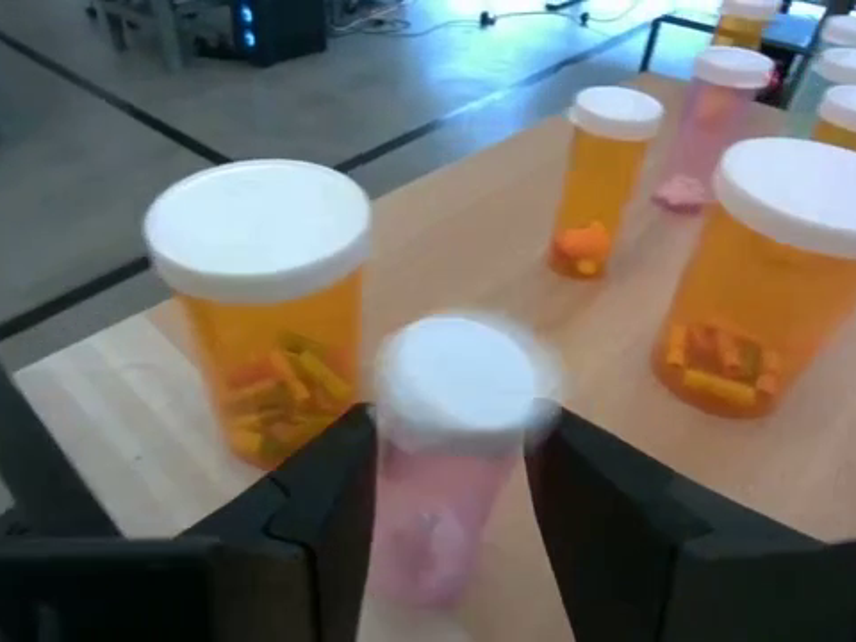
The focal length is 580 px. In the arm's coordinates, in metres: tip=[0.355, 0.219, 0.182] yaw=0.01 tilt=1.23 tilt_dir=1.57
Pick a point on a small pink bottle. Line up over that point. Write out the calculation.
Small pink bottle: at (436, 482)
Where the gripper would land: (449, 427)
Gap right in the picture ≈ -0.003 m
Gap up in the picture ≈ -0.015 m
Picture right, in the arm's axes = (cos(yaw), sin(yaw)) = (cos(0.01), sin(0.01)) = (1.000, 0.010)
Picture up, in the arm's axes = (-sin(yaw), cos(yaw)) = (-0.010, 1.000)
Move = gap right × picture right + gap up × picture up = -0.003 × (1.000, 0.010) + (-0.015) × (-0.010, 1.000) = (-0.003, -0.015) m
Target = tip + move = (0.355, 0.219) + (-0.003, -0.015) = (0.352, 0.204) m
Length of the move = √((-0.003)² + (-0.015)²) = 0.015 m
Already lined up (within 0.02 m)? 0.015 < 0.02, so yes
